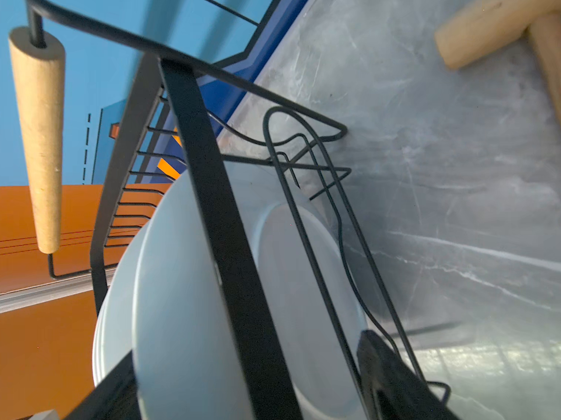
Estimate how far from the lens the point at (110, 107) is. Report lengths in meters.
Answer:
I'd say 0.273 meters.
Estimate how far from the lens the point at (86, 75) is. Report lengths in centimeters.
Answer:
Maybe 23.0 centimeters.
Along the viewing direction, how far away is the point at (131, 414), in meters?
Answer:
Around 0.069 meters.
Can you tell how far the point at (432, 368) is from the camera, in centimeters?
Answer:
Maybe 18.2 centimeters.
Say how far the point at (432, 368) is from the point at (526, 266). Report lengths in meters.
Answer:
It comes to 0.087 meters.
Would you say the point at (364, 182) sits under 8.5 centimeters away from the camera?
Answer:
no
